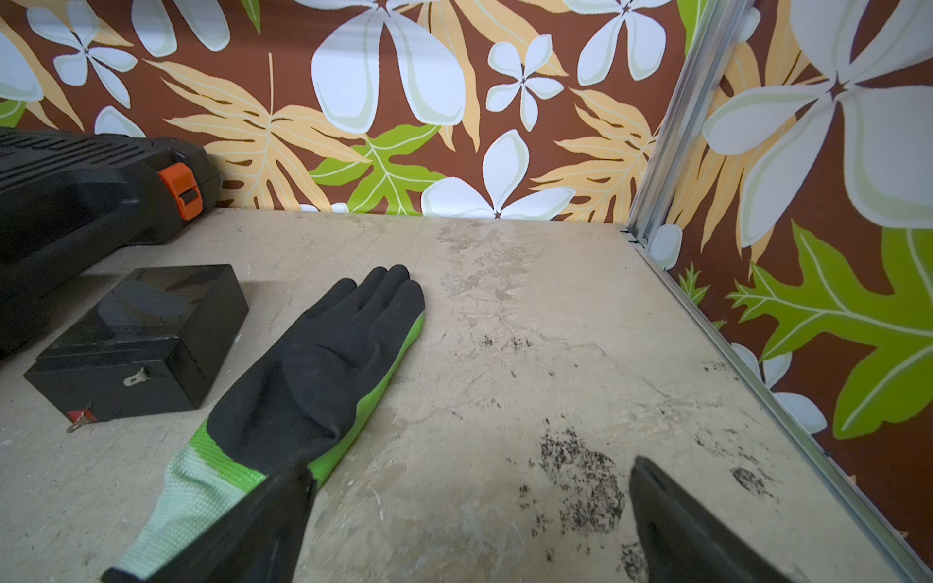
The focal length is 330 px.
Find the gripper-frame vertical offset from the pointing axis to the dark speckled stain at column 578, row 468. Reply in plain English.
The TCP, moving up or down in the gripper's own frame to center on the dark speckled stain at column 578, row 468, needs to go 9.6 cm down.
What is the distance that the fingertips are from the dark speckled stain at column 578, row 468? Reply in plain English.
My estimate: 14.0 cm.
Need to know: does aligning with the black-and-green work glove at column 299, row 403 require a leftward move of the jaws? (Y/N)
Y
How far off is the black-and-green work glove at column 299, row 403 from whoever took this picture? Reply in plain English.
20.3 cm.
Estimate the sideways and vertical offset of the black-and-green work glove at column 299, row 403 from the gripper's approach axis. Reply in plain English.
Move 10.3 cm to the left and 6.2 cm down.
